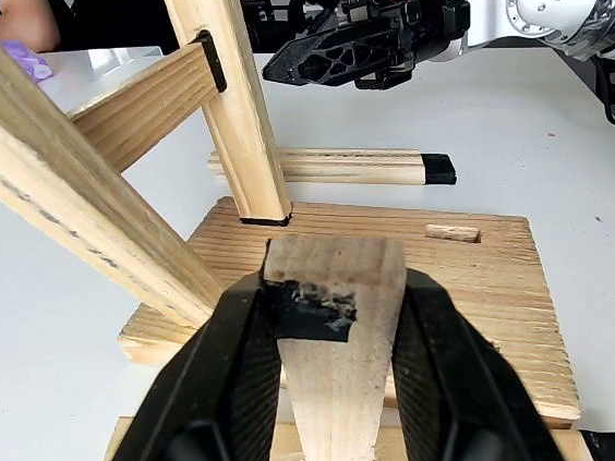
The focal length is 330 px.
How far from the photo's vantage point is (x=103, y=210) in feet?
0.372

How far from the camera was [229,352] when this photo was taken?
0.200ft

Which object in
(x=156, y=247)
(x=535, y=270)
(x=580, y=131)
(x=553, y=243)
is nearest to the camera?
(x=156, y=247)

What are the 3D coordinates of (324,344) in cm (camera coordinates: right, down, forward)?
(0.4, 2.8, 8.0)

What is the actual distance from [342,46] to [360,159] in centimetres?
9.5

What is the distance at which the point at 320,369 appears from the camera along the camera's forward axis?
3.34 inches

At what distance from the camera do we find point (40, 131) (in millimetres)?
96

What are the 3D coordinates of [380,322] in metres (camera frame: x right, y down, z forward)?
(0.017, 0.021, 0.074)

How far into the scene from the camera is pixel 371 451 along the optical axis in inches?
4.14

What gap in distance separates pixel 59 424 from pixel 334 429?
0.492 ft

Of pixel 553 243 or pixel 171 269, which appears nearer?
pixel 171 269

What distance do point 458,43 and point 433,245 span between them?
17.3 centimetres

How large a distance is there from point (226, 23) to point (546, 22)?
239 mm

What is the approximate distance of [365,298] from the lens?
71mm

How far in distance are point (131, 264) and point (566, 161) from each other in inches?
14.00

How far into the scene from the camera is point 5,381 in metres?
0.184

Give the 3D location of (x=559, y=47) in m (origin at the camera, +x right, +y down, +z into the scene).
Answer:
(0.207, -0.151, 0.270)

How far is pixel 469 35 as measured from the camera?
0.871ft

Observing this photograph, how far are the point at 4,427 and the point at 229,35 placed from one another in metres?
0.233

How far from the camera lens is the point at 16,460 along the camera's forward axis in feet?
0.504

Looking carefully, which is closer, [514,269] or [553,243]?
[514,269]

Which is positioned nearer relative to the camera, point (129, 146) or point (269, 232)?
point (129, 146)

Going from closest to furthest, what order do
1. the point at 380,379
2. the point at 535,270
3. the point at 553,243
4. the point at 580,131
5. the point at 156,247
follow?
the point at 380,379 → the point at 156,247 → the point at 535,270 → the point at 553,243 → the point at 580,131
